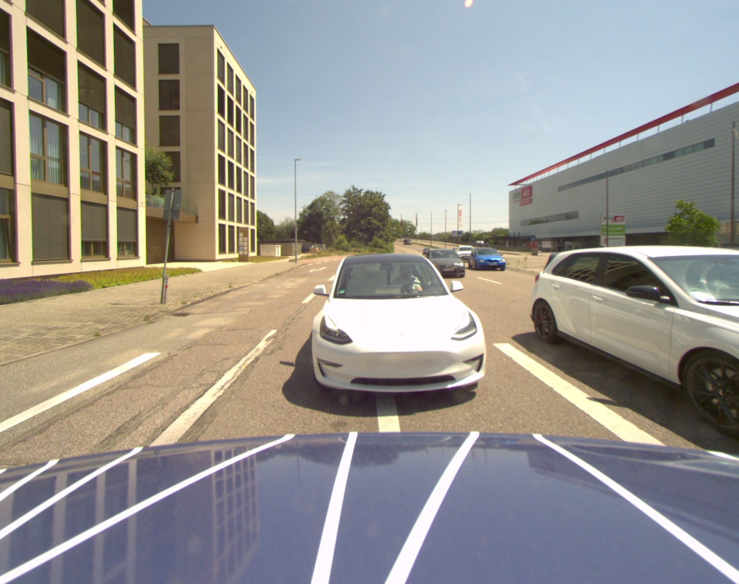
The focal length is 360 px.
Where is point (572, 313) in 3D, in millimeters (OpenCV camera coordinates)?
(2571, 240, 4752)

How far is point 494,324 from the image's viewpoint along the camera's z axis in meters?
7.70

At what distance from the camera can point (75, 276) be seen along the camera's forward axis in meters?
16.3

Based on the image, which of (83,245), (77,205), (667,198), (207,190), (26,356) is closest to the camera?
(26,356)

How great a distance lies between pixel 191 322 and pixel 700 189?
96.6 meters

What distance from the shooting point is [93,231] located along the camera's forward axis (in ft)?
59.4

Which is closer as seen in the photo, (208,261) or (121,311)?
(121,311)

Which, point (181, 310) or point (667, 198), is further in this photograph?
point (667, 198)

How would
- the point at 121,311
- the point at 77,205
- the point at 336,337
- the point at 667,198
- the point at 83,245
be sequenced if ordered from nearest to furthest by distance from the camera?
the point at 336,337, the point at 121,311, the point at 77,205, the point at 83,245, the point at 667,198

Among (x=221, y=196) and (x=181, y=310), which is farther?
(x=221, y=196)

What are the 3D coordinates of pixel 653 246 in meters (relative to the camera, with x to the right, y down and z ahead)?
(60.77, -10.16, 79.54)

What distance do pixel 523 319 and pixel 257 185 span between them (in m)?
45.9

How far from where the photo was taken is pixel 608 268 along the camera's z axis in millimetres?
4400

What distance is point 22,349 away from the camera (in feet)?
21.1

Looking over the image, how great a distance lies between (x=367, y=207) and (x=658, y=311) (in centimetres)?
7436

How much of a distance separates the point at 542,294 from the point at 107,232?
22143 mm

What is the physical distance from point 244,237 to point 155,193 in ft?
28.7

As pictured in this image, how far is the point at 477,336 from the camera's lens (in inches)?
156

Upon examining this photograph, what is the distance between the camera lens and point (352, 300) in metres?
5.83

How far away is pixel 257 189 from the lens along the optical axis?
47217mm

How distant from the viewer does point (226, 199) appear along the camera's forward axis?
119 feet

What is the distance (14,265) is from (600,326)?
19.7 m

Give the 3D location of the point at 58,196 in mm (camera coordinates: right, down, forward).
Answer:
(-14581, -4458, 15681)
